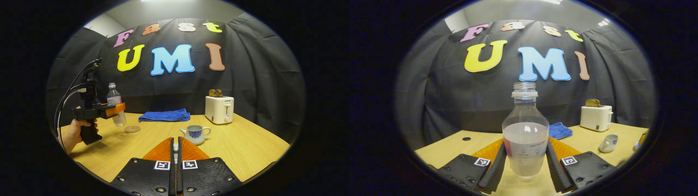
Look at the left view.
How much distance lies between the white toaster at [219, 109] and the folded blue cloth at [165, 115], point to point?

approx. 34.9 centimeters

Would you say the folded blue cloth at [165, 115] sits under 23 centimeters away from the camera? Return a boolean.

false

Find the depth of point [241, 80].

approx. 55.6 centimeters

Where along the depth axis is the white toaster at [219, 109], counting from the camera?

approx. 40.6 centimeters

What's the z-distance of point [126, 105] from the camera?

approx. 72.0 centimeters

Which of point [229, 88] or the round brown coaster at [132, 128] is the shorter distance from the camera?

the round brown coaster at [132, 128]

